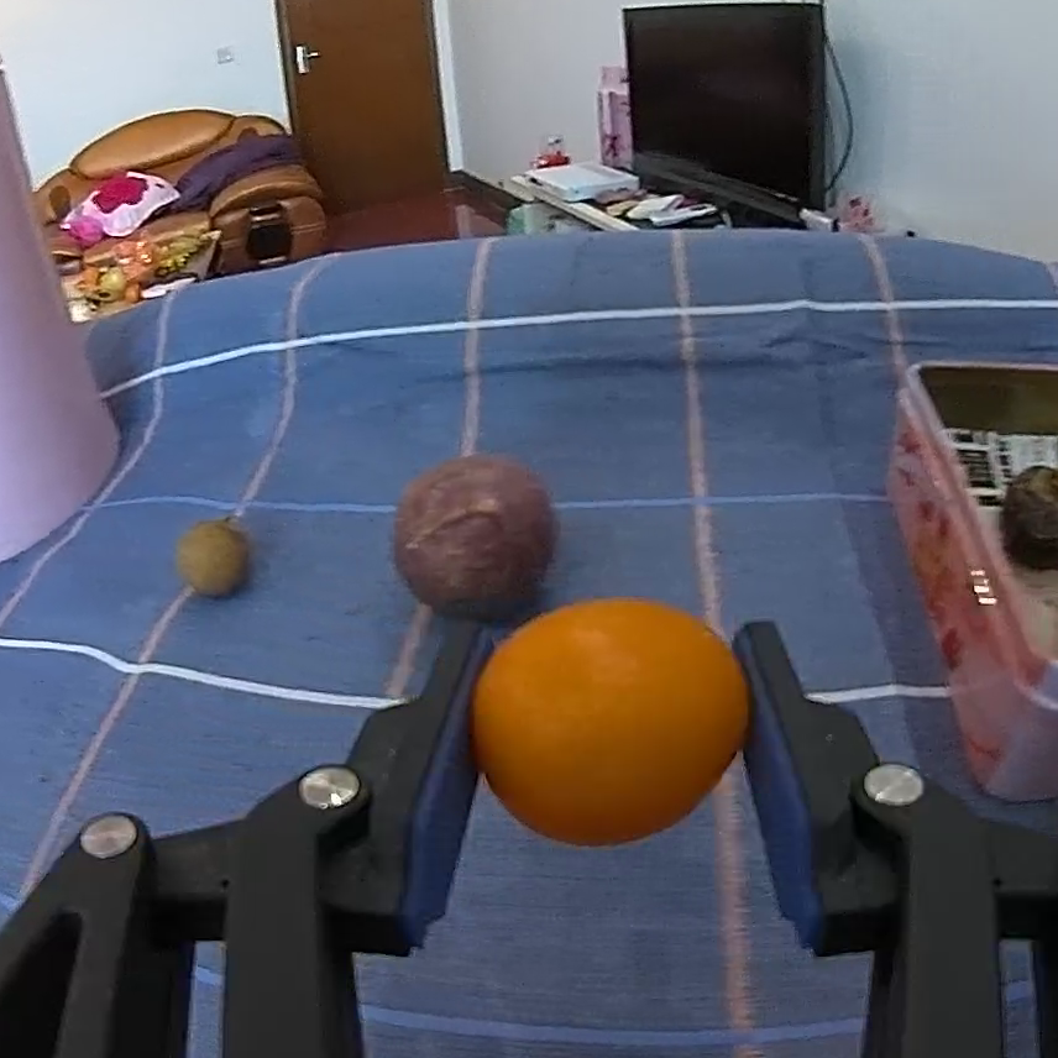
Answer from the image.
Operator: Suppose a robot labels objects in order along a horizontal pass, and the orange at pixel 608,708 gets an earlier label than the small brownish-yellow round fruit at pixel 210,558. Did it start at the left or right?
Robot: Right
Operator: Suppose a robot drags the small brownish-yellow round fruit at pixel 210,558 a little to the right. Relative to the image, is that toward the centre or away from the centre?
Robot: Toward the centre
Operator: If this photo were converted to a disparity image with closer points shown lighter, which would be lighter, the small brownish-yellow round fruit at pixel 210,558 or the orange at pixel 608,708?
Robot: The orange
